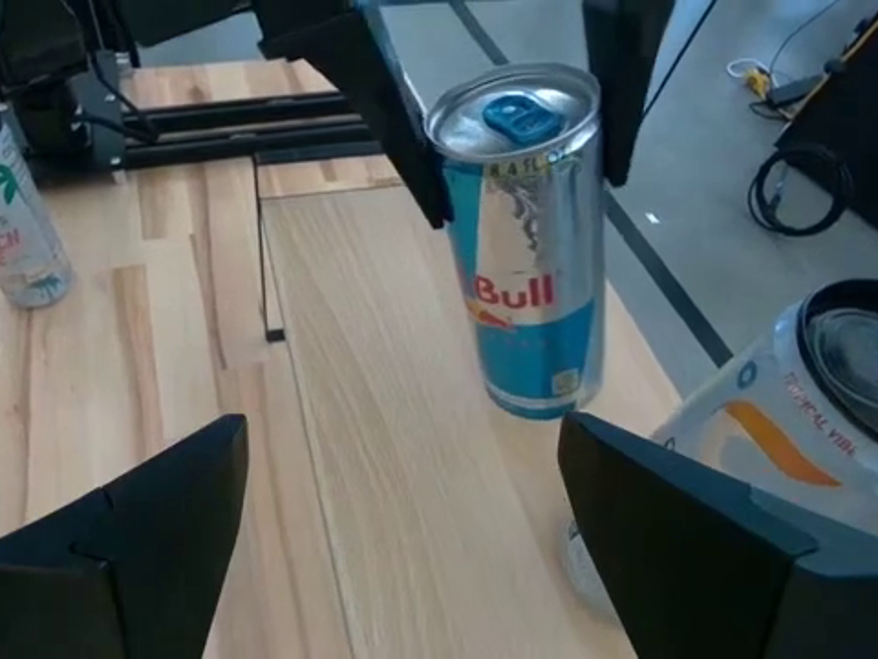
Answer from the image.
A gripper closing on the slim silver-and-blue can needs an opening of about 0.050 meters.
